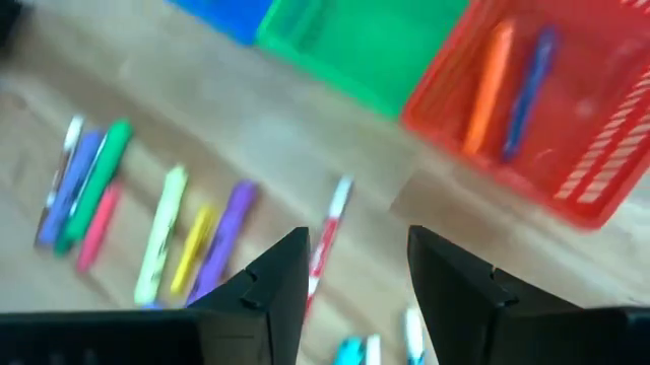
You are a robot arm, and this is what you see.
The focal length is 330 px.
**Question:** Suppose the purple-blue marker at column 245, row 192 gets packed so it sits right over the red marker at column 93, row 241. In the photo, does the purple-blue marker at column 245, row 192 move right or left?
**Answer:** Left.

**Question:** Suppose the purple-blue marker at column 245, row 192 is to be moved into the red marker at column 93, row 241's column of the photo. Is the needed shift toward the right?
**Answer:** No.

